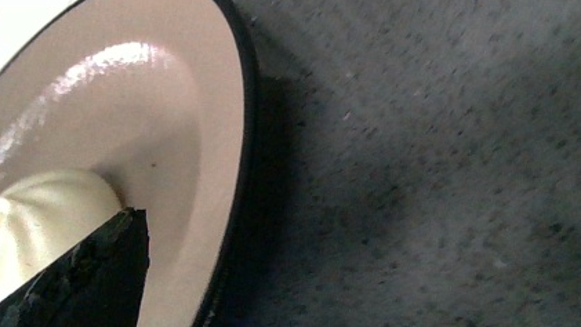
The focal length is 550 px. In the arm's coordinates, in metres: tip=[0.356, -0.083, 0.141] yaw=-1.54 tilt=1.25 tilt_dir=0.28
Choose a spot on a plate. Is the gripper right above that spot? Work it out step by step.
Plate: pixel (133, 88)
Where the gripper would land: (487, 308)
Offset right in the picture: about -0.126 m
Offset up in the picture: about 0.106 m
Picture right, in the arm's axes = (cos(yaw), sin(yaw)) = (cos(-1.54), sin(-1.54)) = (0.031, -1.000)
Picture up, in the arm's axes = (-sin(yaw), cos(yaw)) = (1.000, 0.031)
Move = offset right * picture right + offset up * picture up = -0.126 * (0.031, -1.000) + 0.106 * (1.000, 0.031) = (0.102, 0.129) m
Target = tip + move = (0.356, -0.083) + (0.102, 0.129) = (0.458, 0.046) m
Length of the move = sqrt(0.102^2 + 0.129^2) = 0.164 m
Lined up (within 0.02 m)? 0.164 >= 0.02, so no
